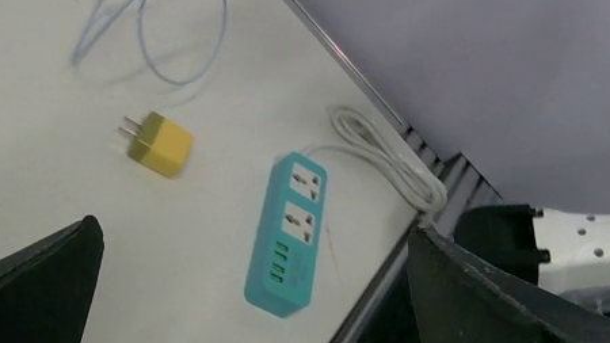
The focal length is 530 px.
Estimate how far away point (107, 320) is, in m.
0.377
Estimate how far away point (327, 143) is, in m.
0.618
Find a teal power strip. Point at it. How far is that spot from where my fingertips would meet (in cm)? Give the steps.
Where the fingertips would meet: pixel (253, 236), depth ≈ 14.9 cm
Teal power strip: pixel (281, 274), depth ≈ 44.7 cm
Forward = object depth - fingertip depth = 44.7 - 14.9 = 29.8 cm
Right of the fingertips ≈ 1.2 cm
Down from the fingertips ≈ 6.8 cm
Distance = √(forward² + right² + down²) = √(29.8² + 1.2² + 6.8²) = 30.6 cm
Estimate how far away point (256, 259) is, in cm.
46.5
